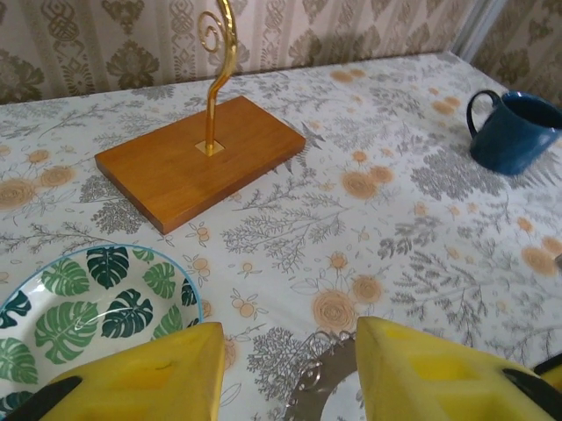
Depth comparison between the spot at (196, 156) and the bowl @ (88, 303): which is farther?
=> The spot at (196, 156).
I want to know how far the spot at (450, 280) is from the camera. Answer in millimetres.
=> 347 millimeters.
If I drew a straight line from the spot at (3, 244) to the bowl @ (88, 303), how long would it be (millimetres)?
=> 112 millimeters.
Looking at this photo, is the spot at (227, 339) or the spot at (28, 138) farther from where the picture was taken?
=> The spot at (28, 138).
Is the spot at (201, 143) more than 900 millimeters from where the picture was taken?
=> No.
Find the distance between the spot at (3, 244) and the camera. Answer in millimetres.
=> 293 millimeters.
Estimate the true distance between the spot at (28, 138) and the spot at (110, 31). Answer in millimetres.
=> 164 millimeters.
